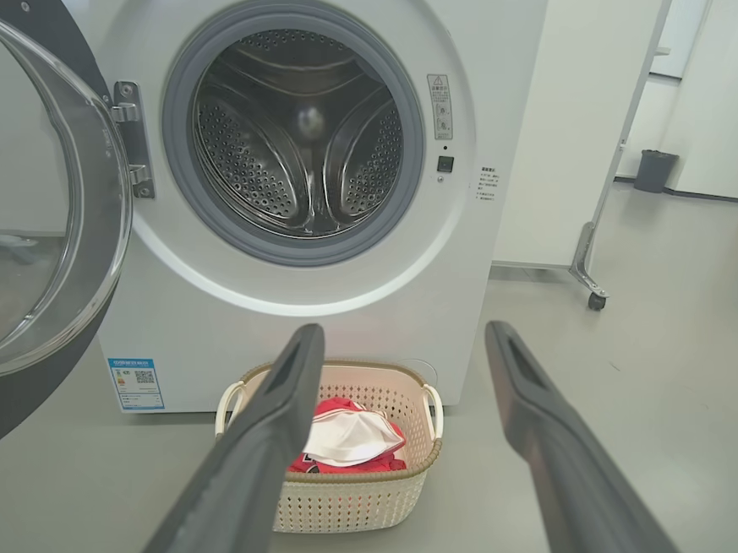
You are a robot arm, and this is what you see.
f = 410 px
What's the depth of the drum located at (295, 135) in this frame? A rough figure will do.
832 millimetres
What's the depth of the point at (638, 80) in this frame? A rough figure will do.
1015 millimetres
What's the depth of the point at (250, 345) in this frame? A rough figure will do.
627 millimetres
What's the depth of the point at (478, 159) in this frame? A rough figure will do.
535 millimetres
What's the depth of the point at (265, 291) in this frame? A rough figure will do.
608 millimetres
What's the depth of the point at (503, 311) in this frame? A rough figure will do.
1123 millimetres
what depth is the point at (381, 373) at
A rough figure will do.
646 millimetres
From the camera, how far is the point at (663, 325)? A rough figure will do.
1131 millimetres
